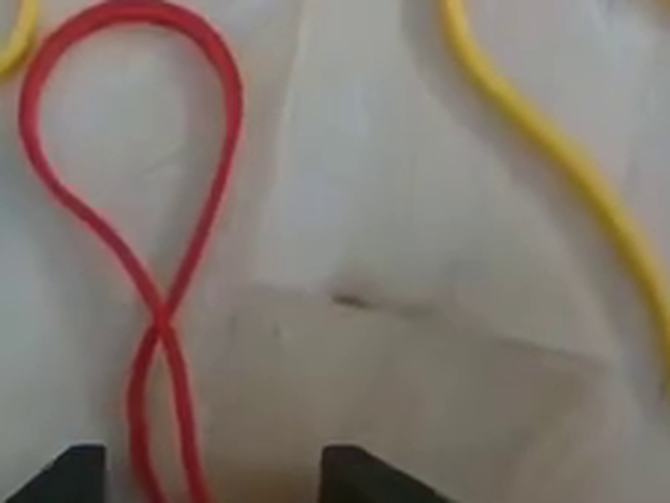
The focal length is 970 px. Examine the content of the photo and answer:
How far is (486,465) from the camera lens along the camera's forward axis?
0.376 feet

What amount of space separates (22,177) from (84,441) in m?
0.033

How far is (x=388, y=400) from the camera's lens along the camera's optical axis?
0.114 meters

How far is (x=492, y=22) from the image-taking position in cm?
12.7

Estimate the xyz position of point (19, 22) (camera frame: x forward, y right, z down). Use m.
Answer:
(0.116, -0.038, -0.028)

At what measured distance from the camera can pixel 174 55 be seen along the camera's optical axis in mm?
119

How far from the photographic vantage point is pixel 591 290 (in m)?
0.121

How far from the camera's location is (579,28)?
5.05 inches

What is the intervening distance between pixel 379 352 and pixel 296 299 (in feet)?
0.038

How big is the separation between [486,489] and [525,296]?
23mm

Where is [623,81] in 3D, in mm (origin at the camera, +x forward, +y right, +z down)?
(128, 34, -20)

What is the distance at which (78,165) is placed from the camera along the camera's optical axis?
0.375ft

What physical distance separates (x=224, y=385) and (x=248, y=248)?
0.054ft

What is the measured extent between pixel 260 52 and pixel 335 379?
0.041 metres

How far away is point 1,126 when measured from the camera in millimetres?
114

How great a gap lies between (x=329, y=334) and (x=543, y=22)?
0.047m

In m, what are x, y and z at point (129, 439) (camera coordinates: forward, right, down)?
(0.108, -0.023, 0.021)

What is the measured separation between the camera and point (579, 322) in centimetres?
12.0
